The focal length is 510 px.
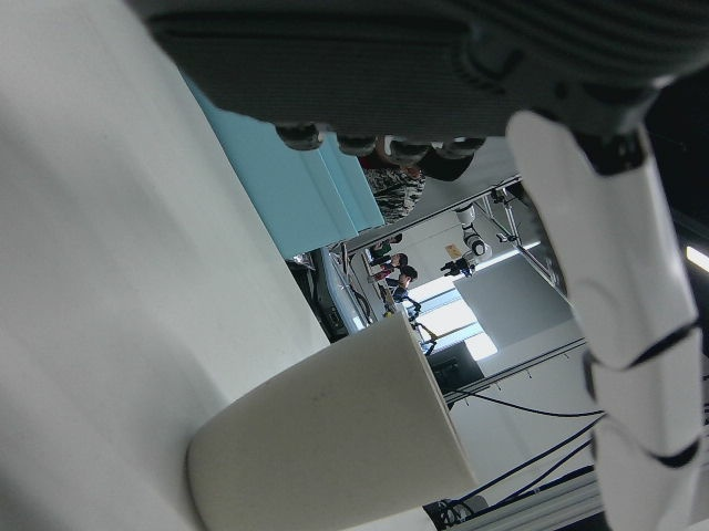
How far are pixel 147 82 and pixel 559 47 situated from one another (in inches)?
14.81

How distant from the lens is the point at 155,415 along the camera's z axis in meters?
0.207

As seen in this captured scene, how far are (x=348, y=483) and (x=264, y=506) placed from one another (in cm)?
3.5

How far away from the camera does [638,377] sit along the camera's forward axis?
0.082 metres

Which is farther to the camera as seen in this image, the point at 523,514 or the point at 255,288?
the point at 523,514

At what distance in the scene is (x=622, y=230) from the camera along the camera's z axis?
0.074m

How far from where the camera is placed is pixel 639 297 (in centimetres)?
7.7

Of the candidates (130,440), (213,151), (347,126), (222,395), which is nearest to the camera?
(347,126)

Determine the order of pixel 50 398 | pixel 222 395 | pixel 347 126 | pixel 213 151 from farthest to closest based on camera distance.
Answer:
pixel 213 151
pixel 222 395
pixel 50 398
pixel 347 126

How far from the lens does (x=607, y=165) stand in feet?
0.235

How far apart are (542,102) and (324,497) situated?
0.537 feet

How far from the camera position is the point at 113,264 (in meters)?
0.223

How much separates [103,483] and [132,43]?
1.073 feet

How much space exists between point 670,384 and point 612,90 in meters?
0.047

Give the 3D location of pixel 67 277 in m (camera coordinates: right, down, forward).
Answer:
(-0.107, 0.005, 0.189)

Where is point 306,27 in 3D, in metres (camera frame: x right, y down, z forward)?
(-0.007, -0.034, 0.073)

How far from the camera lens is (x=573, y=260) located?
8.0cm

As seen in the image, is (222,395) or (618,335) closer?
(618,335)

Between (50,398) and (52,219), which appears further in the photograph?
(52,219)

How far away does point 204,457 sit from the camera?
0.208m

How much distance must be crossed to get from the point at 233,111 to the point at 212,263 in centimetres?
26.6

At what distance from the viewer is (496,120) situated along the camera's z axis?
0.277ft

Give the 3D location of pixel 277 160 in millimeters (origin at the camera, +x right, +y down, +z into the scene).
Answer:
(-81, -105, 525)
